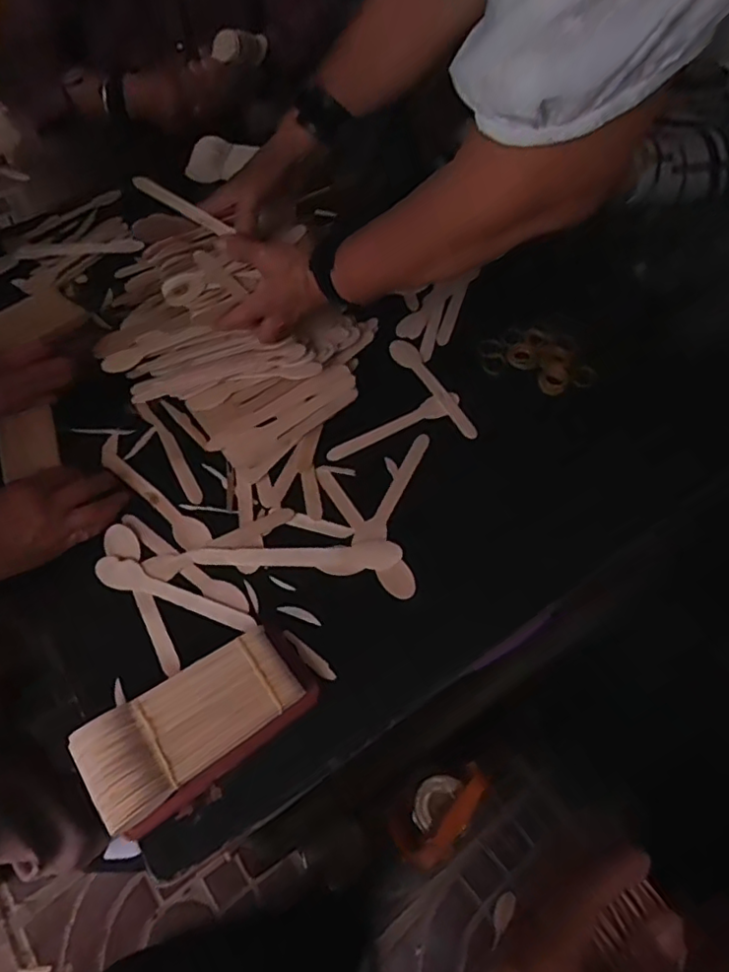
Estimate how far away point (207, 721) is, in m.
0.44
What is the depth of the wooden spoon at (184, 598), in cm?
52.8
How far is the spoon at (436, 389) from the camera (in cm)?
66.0
